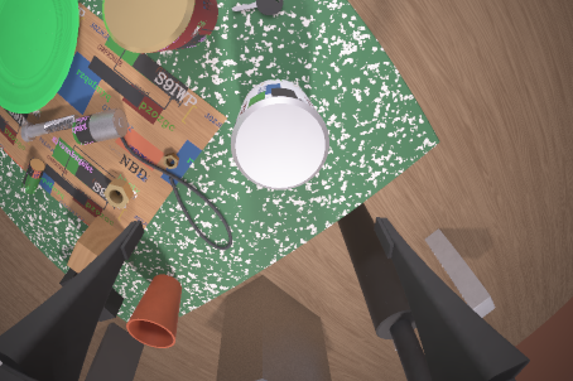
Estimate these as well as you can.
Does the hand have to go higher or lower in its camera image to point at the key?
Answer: Direction: up.
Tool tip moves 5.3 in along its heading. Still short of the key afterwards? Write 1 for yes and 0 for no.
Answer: 1
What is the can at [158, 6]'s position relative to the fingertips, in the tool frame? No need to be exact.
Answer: It needs 3 in to the left, 4 in up and 4 in forward.
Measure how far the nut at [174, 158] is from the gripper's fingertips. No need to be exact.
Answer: That's about 9 in.
